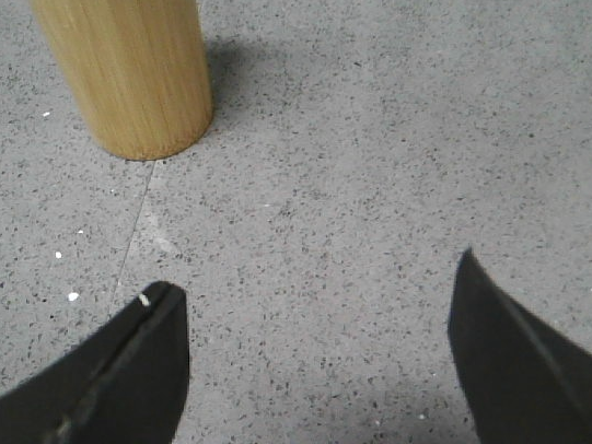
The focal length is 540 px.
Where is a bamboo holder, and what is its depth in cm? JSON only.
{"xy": [117, 18], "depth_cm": 24.7}
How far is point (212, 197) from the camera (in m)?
0.319
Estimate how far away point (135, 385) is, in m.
0.088
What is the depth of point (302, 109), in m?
0.361
